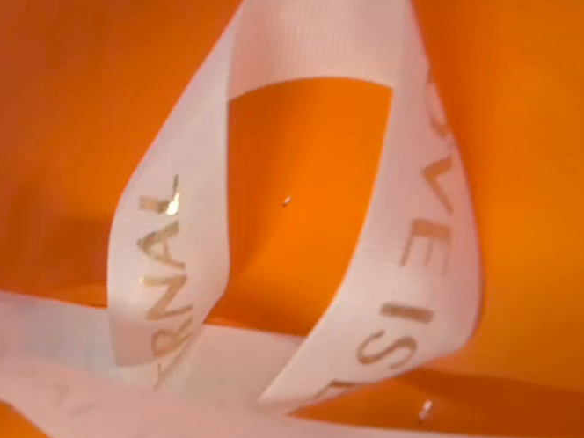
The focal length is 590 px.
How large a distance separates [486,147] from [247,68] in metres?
0.043

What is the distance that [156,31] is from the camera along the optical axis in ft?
0.440

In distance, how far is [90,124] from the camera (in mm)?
143

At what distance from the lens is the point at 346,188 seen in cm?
11.0

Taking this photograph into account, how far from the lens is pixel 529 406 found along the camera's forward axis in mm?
92

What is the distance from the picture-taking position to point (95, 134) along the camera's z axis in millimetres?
142

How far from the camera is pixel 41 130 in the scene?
0.150 m

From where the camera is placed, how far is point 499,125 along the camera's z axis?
0.319 ft

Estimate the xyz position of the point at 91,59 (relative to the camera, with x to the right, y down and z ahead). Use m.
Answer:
(-0.050, -0.036, 0.144)

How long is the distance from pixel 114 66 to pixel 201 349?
0.221 feet

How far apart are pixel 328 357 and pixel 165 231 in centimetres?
3.5

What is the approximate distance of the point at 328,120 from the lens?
112mm

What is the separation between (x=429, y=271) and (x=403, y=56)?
3.1 cm

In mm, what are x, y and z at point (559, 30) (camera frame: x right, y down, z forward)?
(35, -23, 93)

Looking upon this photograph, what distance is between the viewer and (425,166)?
0.305 feet

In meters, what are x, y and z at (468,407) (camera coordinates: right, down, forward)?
(0.026, 0.028, 0.096)

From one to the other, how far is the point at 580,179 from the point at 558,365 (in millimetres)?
24
